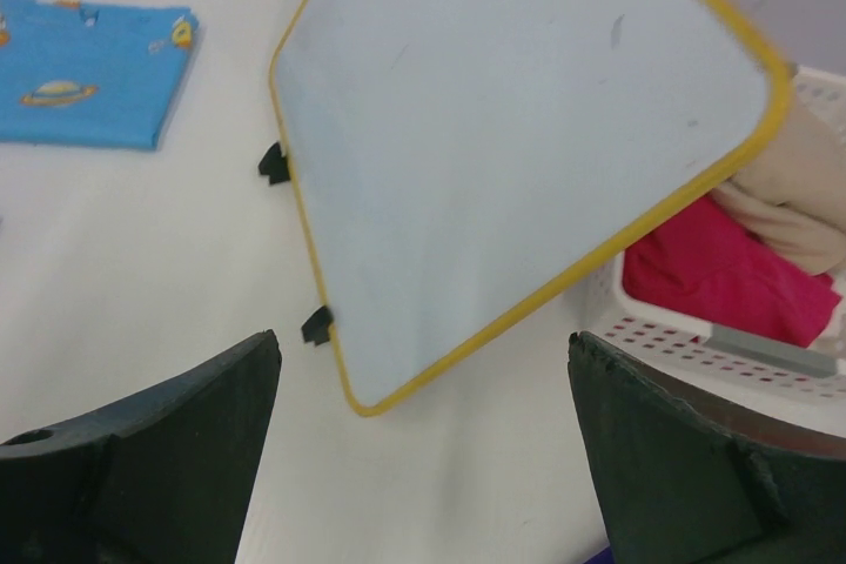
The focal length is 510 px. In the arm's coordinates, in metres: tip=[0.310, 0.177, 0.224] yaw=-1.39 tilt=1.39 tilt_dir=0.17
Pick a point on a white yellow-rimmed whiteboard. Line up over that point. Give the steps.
White yellow-rimmed whiteboard: pixel (508, 128)
Going straight down, the gripper lands at: (399, 463)
Error right in the picture ≈ 0.044 m
Error up in the picture ≈ 0.127 m
Picture right, in the arm's axes = (cos(yaw), sin(yaw)) = (cos(-1.39), sin(-1.39)) = (0.180, -0.984)
Picture up, in the arm's axes = (-sin(yaw), cos(yaw)) = (0.984, 0.180)
Move = error right × picture right + error up × picture up = 0.044 × (0.180, -0.984) + 0.127 × (0.984, 0.180) = (0.133, -0.020) m
Goal = tip + move = (0.310, 0.177) + (0.133, -0.020) = (0.443, 0.157) m
Length of the move = √(0.133² + (-0.020)²) = 0.134 m
Lined up before moving (within 0.02 m)? 0.134 ≥ 0.02, so no
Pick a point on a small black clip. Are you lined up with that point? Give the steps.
Small black clip: pixel (273, 167)
Going straight down, the gripper lands at: (399, 463)
Error right in the picture ≈ -0.113 m
Error up in the picture ≈ 0.229 m
Picture right, in the arm's axes = (cos(yaw), sin(yaw)) = (cos(-1.39), sin(-1.39)) = (0.180, -0.984)
Picture up, in the arm's axes = (-sin(yaw), cos(yaw)) = (0.984, 0.180)
Move = error right × picture right + error up × picture up = -0.113 × (0.180, -0.984) + 0.229 × (0.984, 0.180) = (0.205, 0.152) m
Goal = tip + move = (0.310, 0.177) + (0.205, 0.152) = (0.515, 0.329) m
Length of the move = √(0.205² + 0.152²) = 0.255 m
Lined up (within 0.02 m)? 0.255 ≥ 0.02, so no
